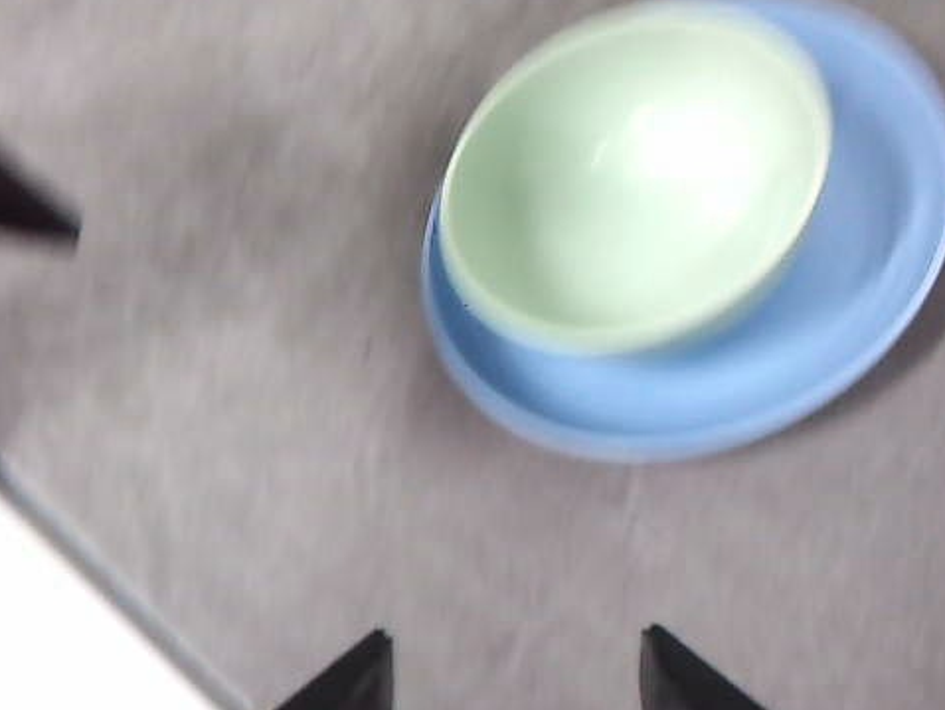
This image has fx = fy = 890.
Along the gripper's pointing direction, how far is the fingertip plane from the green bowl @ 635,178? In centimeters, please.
About 27.1 cm along the axis.
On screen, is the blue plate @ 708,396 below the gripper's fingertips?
No.
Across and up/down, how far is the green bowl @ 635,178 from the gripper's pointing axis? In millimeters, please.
You'd move 50 mm right and 42 mm up.
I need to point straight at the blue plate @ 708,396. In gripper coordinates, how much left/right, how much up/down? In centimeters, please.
It's 7.1 cm right and 2.9 cm down.
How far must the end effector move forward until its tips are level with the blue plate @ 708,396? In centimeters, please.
Still 20.3 cm.
